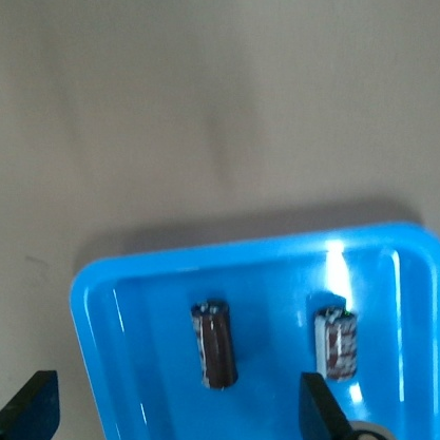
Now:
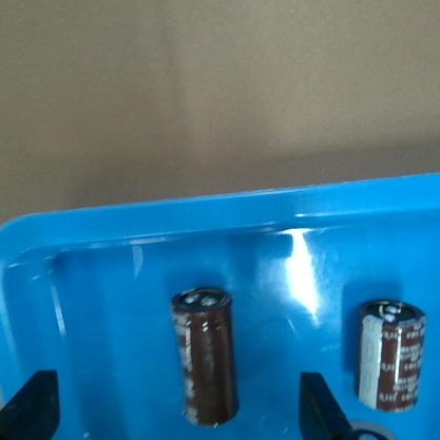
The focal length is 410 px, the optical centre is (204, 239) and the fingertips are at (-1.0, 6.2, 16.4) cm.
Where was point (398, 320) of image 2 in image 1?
[336, 320]
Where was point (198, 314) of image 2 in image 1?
[208, 318]
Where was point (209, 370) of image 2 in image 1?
[215, 353]
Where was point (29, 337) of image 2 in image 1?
[104, 334]
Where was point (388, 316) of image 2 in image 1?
[332, 316]
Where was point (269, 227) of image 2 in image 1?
[253, 262]
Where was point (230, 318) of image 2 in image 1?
[229, 319]
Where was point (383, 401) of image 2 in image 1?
[331, 373]
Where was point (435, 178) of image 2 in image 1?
[357, 231]
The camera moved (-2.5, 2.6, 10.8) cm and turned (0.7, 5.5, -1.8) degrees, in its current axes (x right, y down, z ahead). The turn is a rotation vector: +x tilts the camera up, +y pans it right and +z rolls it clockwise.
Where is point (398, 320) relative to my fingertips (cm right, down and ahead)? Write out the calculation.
Same point in image 1: (336, 320)
Lens distortion: small
Corrected for the turn = (336, 320) rotated by (-0.7, -5.5, 1.8) degrees = (291, 327)
Parallax in x = 291 − 398 = -107 px
Pixels from centre = 291 − 204 = 87 px
Depth = (focal length × move right − pixels from centre × move ahead) / parallax = (410 × (-2.5) − 87 × 10.8) / (-107) = (-1025 − 939.6) / (-107) = -1964.6 / (-107) = 18.4 cm
Right of the camera = (x − centre x) × depth / focal length = (398 − 204) × 18.4 / 410 = 8.7 cm
Down from the camera = (y − centre y) × depth / focal length = (320 − 239) × 18.4 / 410 = 3.6 cm
Offset = (right, down, depth) − fingertips = (8.7, 3.6, 18.4) − (-1.0, 6.2, 16.4) = (9.7, -2.6, 2.0) cm
Between the fingers? no
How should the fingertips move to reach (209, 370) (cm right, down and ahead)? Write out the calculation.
Same point in image 1: (215, 353)
Lens distortion: small
Corrected for the turn = (215, 353) rotated by (-0.7, -5.5, 1.8) degrees = (172, 358)
Parallax in x = 172 − 209 = -37 px
Pixels from centre = 172 − 204 = -32 px
Depth = (focal length × move right − pixels from centre × move ahead) / parallax = (410 × (-2.5) − (-32) × 10.8) / (-37) = (-1025 − (-345.6)) / (-37) = -679.4 / (-37) = 18.4 cm
Right of the camera = (x − centre x) × depth / focal length = (209 − 204) × 18.4 / 410 = 0.2 cm
Down from the camera = (y − centre y) × depth / focal length = (370 − 239) × 18.4 / 410 = 5.9 cm
Offset = (right, down, depth) − fingertips = (0.2, 5.9, 18.4) − (-1.0, 6.2, 16.4) = (1.2, -0.3, 2.0) cm
Between the fingers? no
